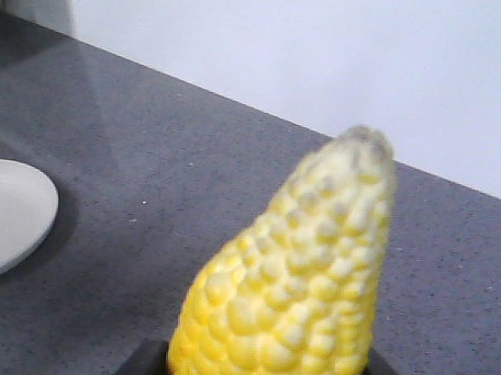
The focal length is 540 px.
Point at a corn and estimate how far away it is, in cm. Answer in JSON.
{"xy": [271, 340], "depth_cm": 9.3}
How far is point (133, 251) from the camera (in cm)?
55.5
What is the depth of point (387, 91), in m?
0.61
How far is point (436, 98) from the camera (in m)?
0.58
